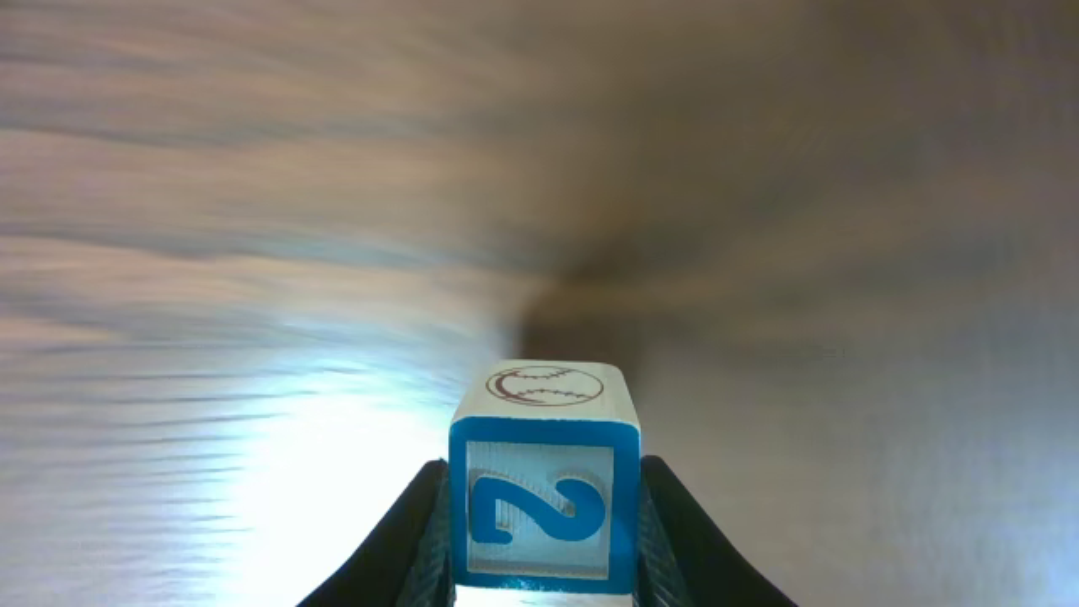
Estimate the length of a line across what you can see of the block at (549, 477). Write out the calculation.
Physical size: about 2.8 cm
Opposite edges: (450, 477), (639, 477)
Size in the image = 639 - 450 = 189 px
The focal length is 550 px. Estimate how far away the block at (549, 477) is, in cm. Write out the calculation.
Depth = focal length * physical size / size in the image = 550 * 2.8 / 189 = 8.1 cm
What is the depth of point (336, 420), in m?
0.135
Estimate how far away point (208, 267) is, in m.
0.131
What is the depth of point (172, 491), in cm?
13.9
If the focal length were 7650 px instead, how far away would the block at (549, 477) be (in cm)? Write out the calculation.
Depth = focal length * physical size / size in the image = 7650 * 2.8 / 189 = 113.3 cm
